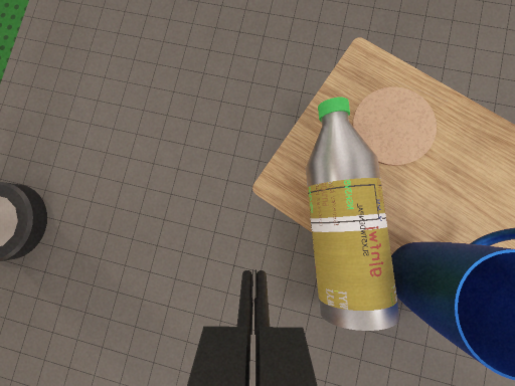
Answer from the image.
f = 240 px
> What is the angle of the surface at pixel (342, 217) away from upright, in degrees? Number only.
68
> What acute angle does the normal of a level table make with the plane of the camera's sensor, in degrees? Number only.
83
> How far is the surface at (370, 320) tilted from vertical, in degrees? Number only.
89
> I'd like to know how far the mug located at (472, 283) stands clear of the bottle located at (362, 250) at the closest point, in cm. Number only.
0.8
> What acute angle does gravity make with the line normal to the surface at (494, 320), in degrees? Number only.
87
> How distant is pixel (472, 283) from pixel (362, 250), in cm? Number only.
13.0
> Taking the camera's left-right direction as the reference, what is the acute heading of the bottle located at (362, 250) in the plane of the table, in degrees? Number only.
85
